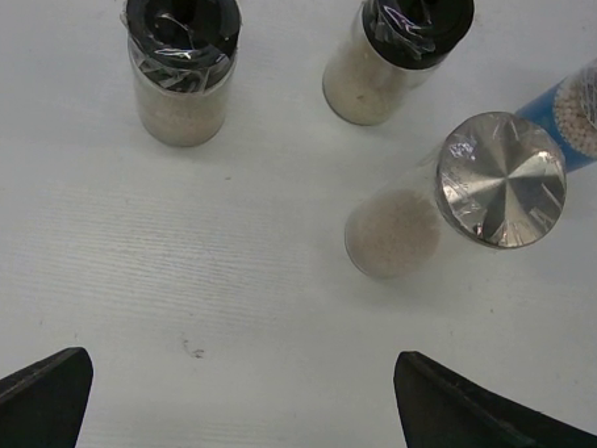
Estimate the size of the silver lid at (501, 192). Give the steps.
Real size ≈ 6.6 cm
Edge pixels: (501, 112), (501, 247)
Apparent size = 247 − 112 = 135 px
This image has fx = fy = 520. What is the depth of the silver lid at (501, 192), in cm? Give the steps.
Depth = focal length × real size ÷ apparent size = 520 × 6.6 ÷ 135 = 25.4 cm
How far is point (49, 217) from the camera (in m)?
0.354
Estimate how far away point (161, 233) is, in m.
0.366
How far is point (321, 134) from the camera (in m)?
0.391
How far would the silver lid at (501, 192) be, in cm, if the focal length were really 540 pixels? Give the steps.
Depth = focal length × real size ÷ apparent size = 540 × 6.6 ÷ 135 = 26.4 cm
